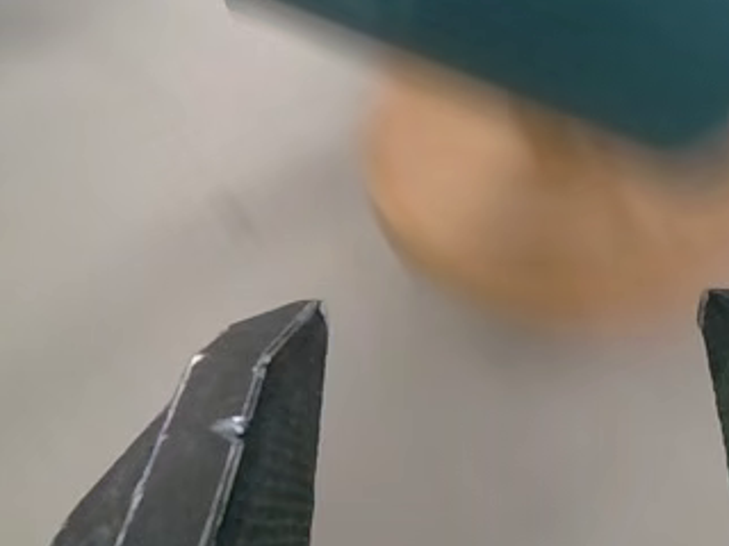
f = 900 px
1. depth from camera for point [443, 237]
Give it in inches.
It's about 10.2 inches away.
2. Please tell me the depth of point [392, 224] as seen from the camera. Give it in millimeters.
It's 271 millimeters away.
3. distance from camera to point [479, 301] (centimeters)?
It's about 25.1 centimeters away.
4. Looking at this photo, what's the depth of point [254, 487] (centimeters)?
I'd estimate 7.1 centimeters.
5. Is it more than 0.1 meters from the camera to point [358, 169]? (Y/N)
Y
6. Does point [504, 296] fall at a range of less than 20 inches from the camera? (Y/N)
Y
